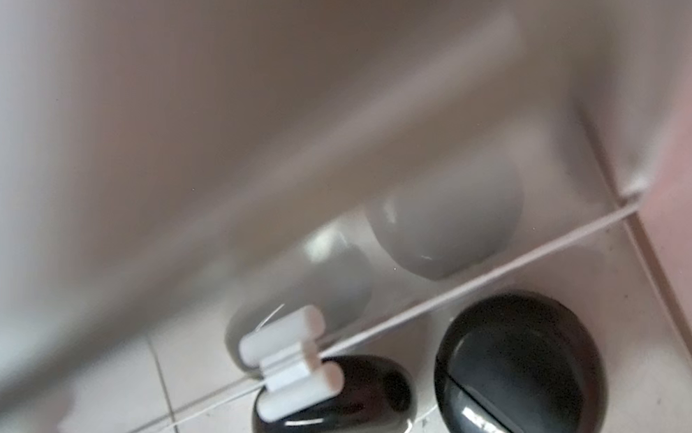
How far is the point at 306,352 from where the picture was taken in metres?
0.102

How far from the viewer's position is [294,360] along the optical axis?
4.00 inches

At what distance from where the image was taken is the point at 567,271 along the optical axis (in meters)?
0.135

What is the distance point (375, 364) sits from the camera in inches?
5.44

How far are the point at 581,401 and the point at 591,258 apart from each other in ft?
0.131

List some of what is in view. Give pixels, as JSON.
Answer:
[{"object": "see-through plastic drawer", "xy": [645, 388]}]

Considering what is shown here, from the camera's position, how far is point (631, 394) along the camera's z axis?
124 mm

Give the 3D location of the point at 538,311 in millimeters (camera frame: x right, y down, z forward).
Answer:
(55, 26, 126)

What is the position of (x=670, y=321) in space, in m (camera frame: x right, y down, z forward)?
(0.093, 0.028, 0.118)

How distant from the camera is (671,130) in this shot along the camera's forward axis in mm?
119

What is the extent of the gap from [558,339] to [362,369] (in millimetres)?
56

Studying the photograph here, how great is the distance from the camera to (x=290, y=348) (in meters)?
0.103

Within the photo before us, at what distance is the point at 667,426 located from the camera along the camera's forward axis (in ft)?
0.387
